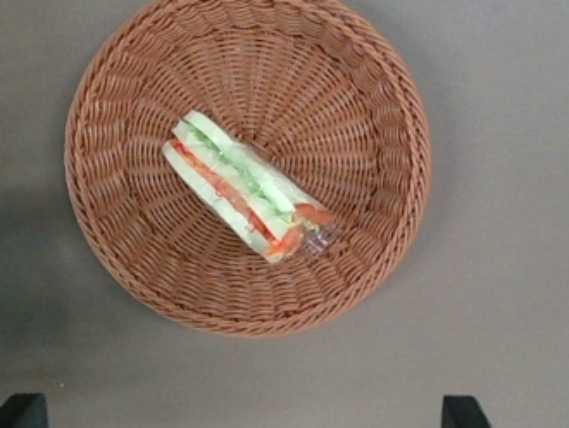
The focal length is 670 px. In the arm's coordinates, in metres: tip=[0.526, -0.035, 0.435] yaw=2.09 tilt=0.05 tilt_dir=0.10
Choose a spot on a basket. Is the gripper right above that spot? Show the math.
Basket: at (114, 201)
Spot straight below the gripper: (291, 152)
Error right in the picture ~ -0.151 m
Error up in the picture ~ -0.038 m
Picture right, in the arm's axes = (cos(yaw), sin(yaw)) = (cos(2.09), sin(2.09)) = (-0.496, 0.868)
Picture up, in the arm's axes = (-sin(yaw), cos(yaw)) = (-0.868, -0.496)
Move = error right * picture right + error up * picture up = -0.151 * (-0.496, 0.868) + (-0.038) * (-0.868, -0.496) = (0.108, -0.112) m
New position = tip + move = (0.526, -0.035) + (0.108, -0.112) = (0.634, -0.147) m
Length of the move = sqrt(0.108**2 + (-0.112)**2) = 0.156 m
Lined up (within 0.02 m)? 0.156 >= 0.02, so no
